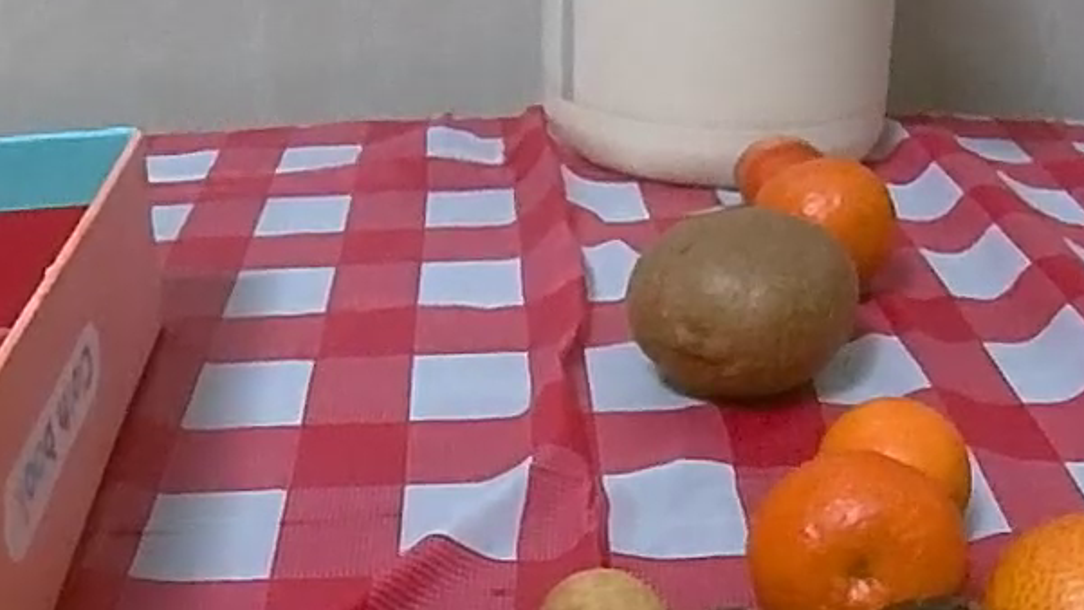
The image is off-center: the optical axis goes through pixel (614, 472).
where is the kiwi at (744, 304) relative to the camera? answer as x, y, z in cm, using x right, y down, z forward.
(3.5, -4.7, 31.4)
